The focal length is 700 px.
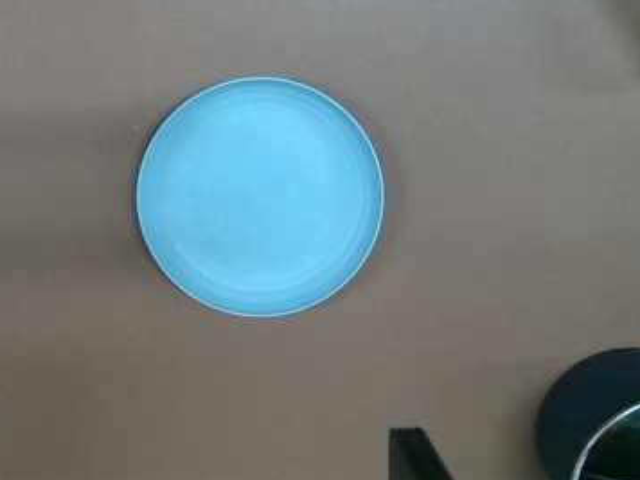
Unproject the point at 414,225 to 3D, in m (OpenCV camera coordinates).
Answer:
(0.077, -0.013, 0.597)

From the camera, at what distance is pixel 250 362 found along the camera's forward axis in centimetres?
62.1

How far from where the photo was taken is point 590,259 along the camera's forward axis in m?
0.618

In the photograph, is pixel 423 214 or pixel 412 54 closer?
pixel 412 54

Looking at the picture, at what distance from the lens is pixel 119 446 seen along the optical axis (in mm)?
634

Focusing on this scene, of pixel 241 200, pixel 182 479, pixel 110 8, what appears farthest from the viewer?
pixel 182 479

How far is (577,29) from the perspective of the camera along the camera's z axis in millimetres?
561

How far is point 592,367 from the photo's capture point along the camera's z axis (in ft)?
2.072

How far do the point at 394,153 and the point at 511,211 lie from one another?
110 millimetres

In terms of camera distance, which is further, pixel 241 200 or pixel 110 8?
pixel 241 200

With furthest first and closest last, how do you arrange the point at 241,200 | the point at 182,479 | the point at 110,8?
1. the point at 182,479
2. the point at 241,200
3. the point at 110,8

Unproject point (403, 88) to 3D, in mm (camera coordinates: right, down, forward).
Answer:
(66, -122, 563)

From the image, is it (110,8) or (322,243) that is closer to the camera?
(110,8)

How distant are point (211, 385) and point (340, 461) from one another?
0.455ft

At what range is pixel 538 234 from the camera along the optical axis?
60.8cm

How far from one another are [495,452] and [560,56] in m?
0.352

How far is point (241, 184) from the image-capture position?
571 mm

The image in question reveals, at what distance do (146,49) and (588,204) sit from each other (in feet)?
1.261

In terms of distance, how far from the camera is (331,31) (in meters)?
0.545

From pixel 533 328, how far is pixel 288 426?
231 millimetres

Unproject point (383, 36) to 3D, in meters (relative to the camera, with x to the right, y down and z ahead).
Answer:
(0.050, -0.161, 0.550)

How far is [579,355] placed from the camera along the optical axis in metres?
0.644

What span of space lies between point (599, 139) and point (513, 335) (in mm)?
180
